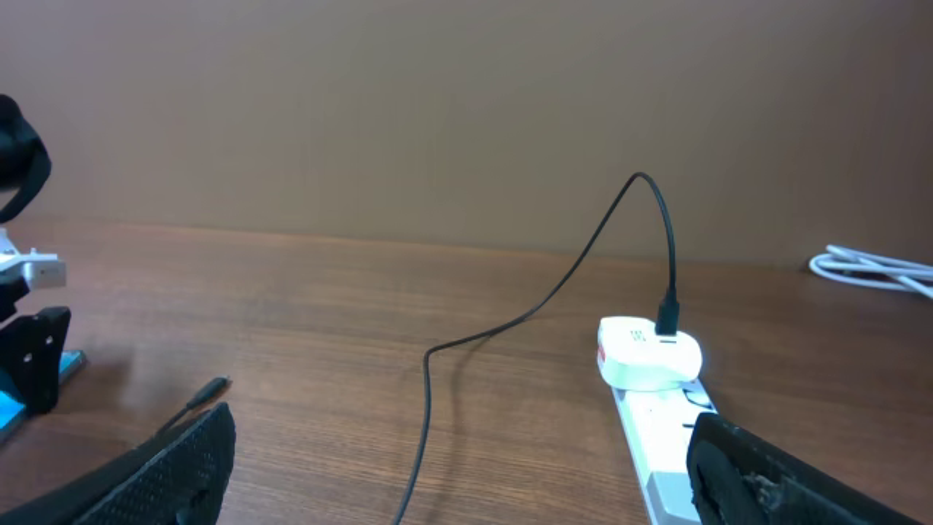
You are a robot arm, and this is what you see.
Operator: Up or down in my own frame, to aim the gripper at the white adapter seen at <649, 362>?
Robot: down
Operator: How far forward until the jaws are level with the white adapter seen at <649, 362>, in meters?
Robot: 0.201 meters
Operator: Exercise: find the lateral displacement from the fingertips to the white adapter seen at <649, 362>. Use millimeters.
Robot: right by 130 millimeters
